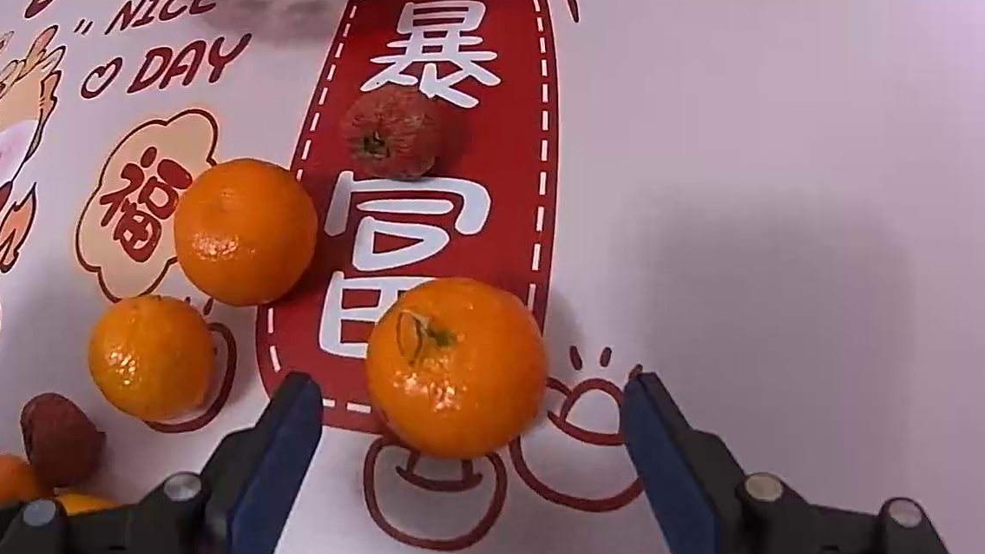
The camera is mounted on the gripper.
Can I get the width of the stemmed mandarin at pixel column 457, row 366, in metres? 0.042 m
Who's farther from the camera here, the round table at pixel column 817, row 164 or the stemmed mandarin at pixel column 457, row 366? The round table
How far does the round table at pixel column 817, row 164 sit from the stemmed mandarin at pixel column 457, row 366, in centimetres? 15.3 cm
